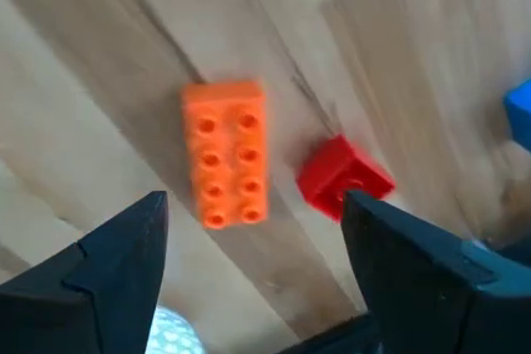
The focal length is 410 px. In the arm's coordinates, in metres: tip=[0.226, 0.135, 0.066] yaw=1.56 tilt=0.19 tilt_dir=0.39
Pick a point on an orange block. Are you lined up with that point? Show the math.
Orange block: at (223, 155)
Going straight down, the gripper lands at: (236, 110)
Gap right in the picture ≈ -0.005 m
Gap up in the picture ≈ -0.020 m
Picture right, in the arm's axes = (cos(yaw), sin(yaw)) = (cos(1.56), sin(1.56)) = (0.011, 1.000)
Picture up, in the arm's axes = (-sin(yaw), cos(yaw)) = (-1.000, 0.011)
Move = gap right × picture right + gap up × picture up = -0.005 × (0.011, 1.000) + (-0.020) × (-1.000, 0.011) = (0.020, -0.005) m
New position = tip + move = (0.226, 0.135) + (0.020, -0.005) = (0.246, 0.130) m
Length of the move = √(0.020² + (-0.005)²) = 0.021 m
Lined up (within 0.02 m)? 0.021 ≥ 0.02, so no
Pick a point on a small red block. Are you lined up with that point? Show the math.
Small red block: at (344, 176)
Going straight down, the gripper lands at: (236, 110)
Gap right in the picture ≈ 0.050 m
Gap up in the picture ≈ -0.036 m
Picture right, in the arm's axes = (cos(yaw), sin(yaw)) = (cos(1.56), sin(1.56)) = (0.011, 1.000)
Picture up, in the arm's axes = (-sin(yaw), cos(yaw)) = (-1.000, 0.011)
Move = gap right × picture right + gap up × picture up = 0.050 × (0.011, 1.000) + (-0.036) × (-1.000, 0.011) = (0.037, 0.050) m
New position = tip + move = (0.226, 0.135) + (0.037, 0.050) = (0.263, 0.185) m
Length of the move = √(0.037² + 0.050²) = 0.062 m
Lined up (within 0.02 m)? 0.062 ≥ 0.02, so no
